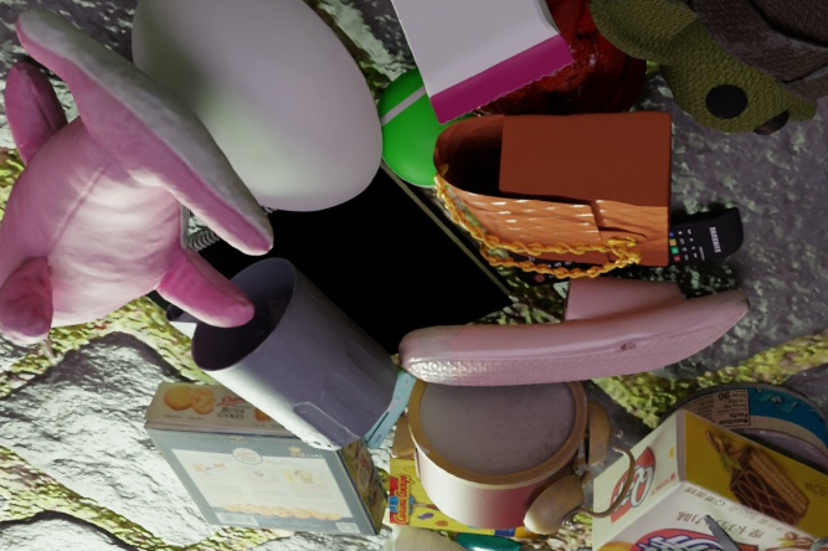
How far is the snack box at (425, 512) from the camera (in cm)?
87.3
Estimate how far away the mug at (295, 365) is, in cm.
73.4
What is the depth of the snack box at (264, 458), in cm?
85.5
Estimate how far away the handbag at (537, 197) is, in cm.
59.5
